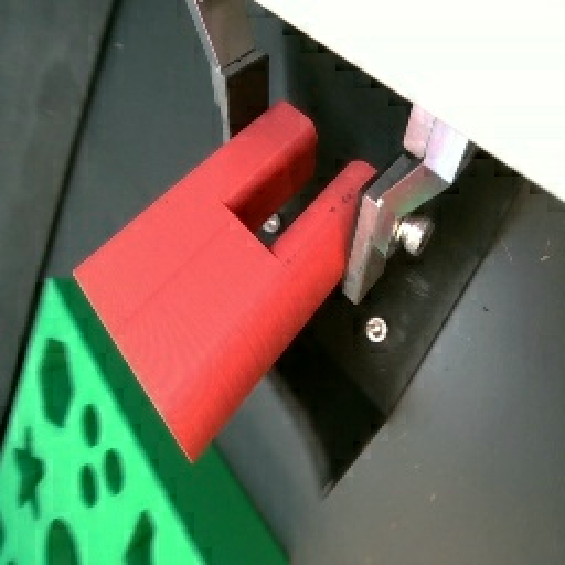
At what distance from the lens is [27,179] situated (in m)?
0.33

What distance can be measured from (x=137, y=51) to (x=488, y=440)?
0.32 m

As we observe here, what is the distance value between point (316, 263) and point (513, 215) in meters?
0.09

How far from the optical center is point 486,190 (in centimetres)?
14.7

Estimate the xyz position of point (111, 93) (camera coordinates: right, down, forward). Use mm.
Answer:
(-147, -128, 307)

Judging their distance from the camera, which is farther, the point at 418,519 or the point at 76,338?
the point at 76,338

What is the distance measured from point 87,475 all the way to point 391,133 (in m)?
0.26

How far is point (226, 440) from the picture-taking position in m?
0.23

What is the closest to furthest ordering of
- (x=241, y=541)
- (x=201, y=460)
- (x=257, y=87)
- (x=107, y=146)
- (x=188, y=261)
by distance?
(x=188, y=261)
(x=257, y=87)
(x=241, y=541)
(x=201, y=460)
(x=107, y=146)

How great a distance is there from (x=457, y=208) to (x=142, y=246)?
0.13 meters

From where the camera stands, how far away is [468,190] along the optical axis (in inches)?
5.95

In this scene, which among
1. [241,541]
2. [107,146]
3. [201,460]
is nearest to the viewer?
[241,541]

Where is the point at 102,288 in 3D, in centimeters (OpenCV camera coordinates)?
(-5.9, 0.1, 11.8)

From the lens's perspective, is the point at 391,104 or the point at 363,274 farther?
the point at 391,104

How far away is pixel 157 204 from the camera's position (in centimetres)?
13.5

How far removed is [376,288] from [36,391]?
27.0cm

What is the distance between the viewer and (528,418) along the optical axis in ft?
0.48

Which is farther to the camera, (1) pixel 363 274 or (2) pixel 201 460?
(2) pixel 201 460

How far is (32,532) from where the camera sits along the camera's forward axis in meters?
0.28

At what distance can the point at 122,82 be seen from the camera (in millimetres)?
298

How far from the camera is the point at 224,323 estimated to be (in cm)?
11.2

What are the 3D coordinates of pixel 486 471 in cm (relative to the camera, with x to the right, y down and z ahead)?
(9.4, 6.2, 15.3)

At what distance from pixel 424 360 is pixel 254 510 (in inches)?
5.03
